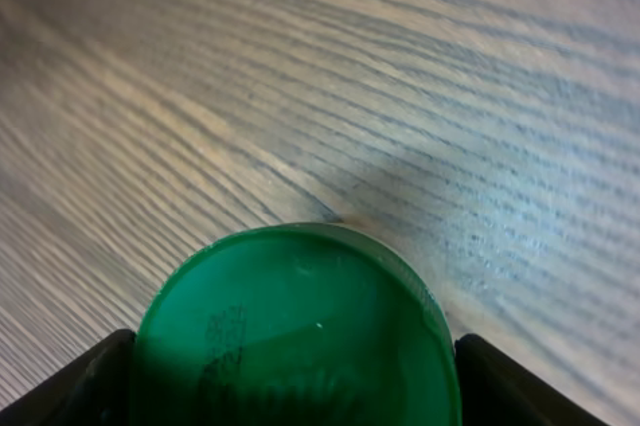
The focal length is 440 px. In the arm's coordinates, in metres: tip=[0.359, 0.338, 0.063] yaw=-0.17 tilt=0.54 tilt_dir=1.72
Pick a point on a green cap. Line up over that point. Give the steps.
Green cap: at (295, 347)
Where the gripper would land: (307, 355)
Error right in the image ≈ 0.003 m
Error up in the image ≈ 0.008 m
Image right, in the arm's axes = (cos(yaw), sin(yaw)) = (cos(-0.17), sin(-0.17)) = (0.986, -0.169)
Image up, in the arm's axes = (-sin(yaw), cos(yaw)) = (0.169, 0.986)
Move = error right × image right + error up × image up = 0.003 × (0.986, -0.169) + 0.008 × (0.169, 0.986) = (0.004, 0.007) m
New position = tip + move = (0.359, 0.338) + (0.004, 0.007) = (0.363, 0.345) m
Distance to move = √(0.004² + 0.007²) = 0.008 m
Lined up before the move (within 0.02 m)? 0.008 < 0.02, so yes
